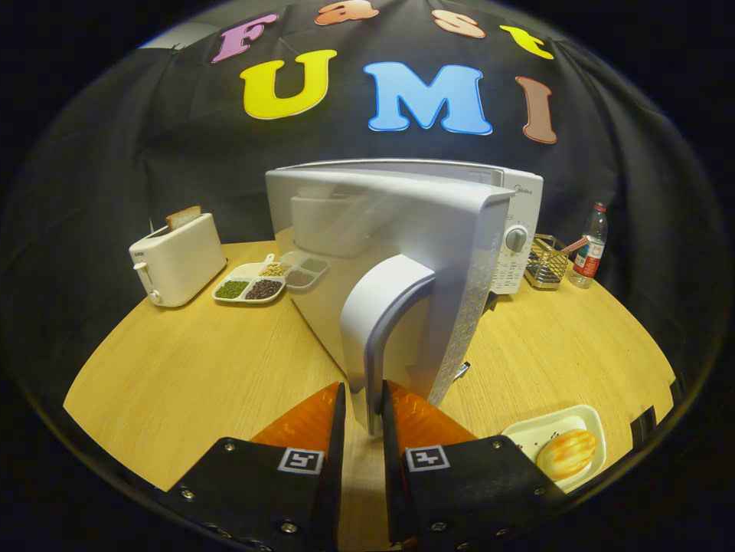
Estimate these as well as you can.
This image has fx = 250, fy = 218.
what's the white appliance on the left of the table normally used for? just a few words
toasting bread

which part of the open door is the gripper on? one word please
handle

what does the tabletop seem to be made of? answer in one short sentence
it looks like it's made of light wood.

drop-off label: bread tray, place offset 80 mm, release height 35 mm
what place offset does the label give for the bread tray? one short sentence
the place offset is 80 mm.

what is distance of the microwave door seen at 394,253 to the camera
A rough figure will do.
123 mm

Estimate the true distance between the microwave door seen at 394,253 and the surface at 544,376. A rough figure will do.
304 mm

